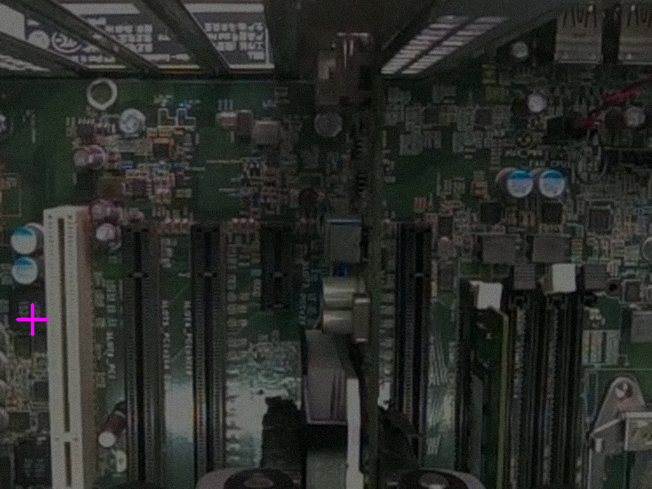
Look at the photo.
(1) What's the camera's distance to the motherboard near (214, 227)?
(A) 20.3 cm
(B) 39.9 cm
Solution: (A) 20.3 cm
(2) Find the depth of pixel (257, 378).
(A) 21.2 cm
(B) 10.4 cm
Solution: (A) 21.2 cm
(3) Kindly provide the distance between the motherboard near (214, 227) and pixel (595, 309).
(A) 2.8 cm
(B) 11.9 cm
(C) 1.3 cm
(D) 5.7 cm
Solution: (B) 11.9 cm
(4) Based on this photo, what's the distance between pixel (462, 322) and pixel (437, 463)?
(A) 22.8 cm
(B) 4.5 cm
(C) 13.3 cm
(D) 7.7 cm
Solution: (B) 4.5 cm
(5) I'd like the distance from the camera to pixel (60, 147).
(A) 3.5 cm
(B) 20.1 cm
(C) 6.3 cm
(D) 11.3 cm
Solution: (B) 20.1 cm
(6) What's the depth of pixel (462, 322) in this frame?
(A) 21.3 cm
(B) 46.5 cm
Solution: (A) 21.3 cm
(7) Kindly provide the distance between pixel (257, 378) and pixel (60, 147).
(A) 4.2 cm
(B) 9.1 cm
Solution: (B) 9.1 cm
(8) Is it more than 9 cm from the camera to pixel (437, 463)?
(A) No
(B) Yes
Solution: (B) Yes
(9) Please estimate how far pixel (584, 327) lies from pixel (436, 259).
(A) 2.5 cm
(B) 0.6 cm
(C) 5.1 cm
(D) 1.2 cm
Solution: (C) 5.1 cm
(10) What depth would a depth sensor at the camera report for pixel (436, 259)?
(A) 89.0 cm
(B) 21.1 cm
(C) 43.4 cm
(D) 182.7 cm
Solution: (B) 21.1 cm
